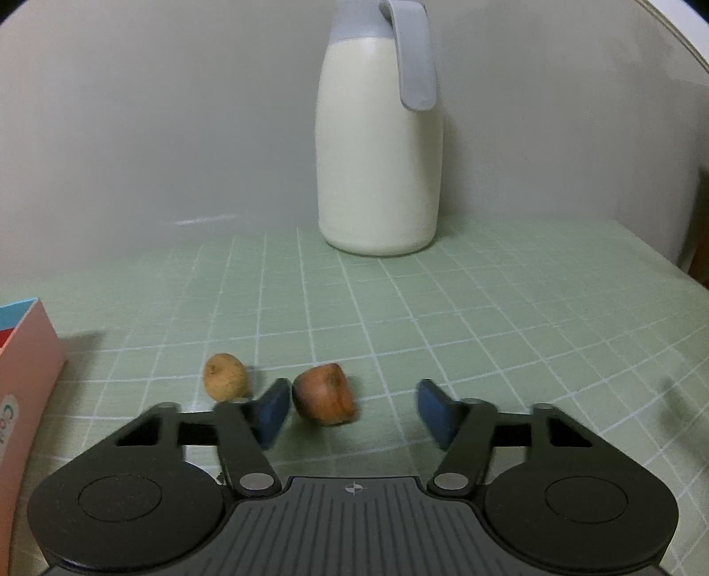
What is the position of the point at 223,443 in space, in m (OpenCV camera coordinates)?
(-0.033, 0.035, 0.074)

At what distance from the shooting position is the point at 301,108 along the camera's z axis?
0.35m

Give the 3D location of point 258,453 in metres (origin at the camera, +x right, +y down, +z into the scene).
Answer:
(-0.023, 0.035, 0.071)

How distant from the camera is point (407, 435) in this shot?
15.5 cm

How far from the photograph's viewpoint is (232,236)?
0.38 meters

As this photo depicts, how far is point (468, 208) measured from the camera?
1.472 feet

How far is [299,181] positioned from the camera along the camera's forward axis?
0.39 m

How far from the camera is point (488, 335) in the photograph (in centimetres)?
22.0

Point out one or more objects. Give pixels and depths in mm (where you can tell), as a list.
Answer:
- pink box (22,399)
- cream jug (379,146): 259 mm
- tan round fruit (225,375): 161 mm
- green grid mat (510,310): 246 mm
- reddish-brown fruit (326,395): 147 mm

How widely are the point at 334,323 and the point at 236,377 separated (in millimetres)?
90

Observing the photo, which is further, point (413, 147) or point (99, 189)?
point (99, 189)

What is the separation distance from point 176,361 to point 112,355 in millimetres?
62

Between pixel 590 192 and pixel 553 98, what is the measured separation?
19.0 centimetres

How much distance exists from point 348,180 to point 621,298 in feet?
0.98

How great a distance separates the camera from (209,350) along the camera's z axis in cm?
21.0

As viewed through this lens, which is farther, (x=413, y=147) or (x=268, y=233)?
(x=268, y=233)

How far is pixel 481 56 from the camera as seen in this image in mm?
329

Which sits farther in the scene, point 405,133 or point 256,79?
point 256,79
